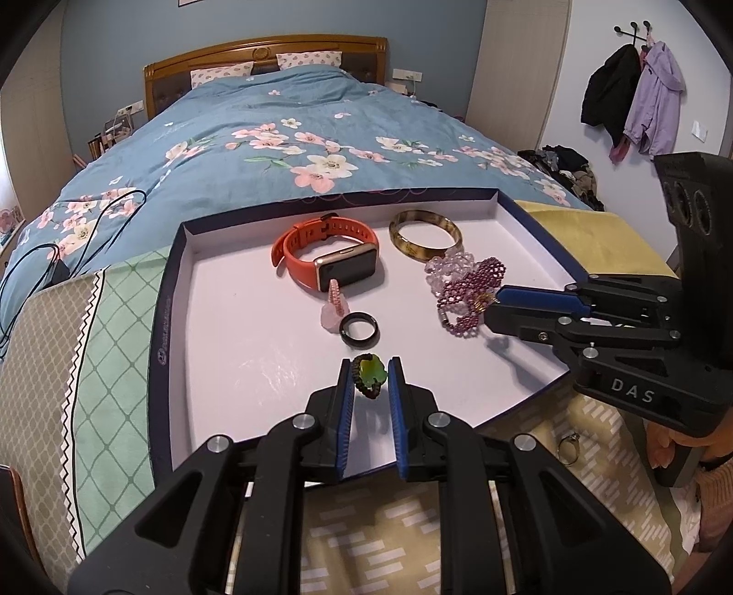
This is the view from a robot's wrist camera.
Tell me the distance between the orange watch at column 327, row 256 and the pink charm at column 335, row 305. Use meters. 0.029
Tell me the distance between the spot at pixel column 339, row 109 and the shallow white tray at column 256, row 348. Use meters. 1.130
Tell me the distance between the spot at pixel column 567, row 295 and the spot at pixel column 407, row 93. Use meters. 2.441
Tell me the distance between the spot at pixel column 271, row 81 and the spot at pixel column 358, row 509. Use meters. 1.901
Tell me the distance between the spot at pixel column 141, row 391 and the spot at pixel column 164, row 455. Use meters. 0.061
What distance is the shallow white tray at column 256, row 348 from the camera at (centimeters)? 14.8
